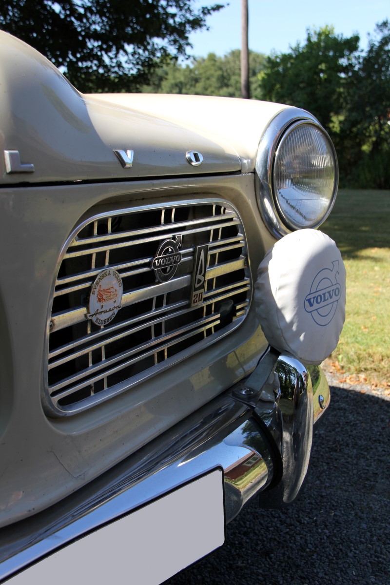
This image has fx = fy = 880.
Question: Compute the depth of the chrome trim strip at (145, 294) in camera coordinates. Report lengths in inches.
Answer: About 46.3 in

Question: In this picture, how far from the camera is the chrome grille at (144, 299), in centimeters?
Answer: About 118.2 cm

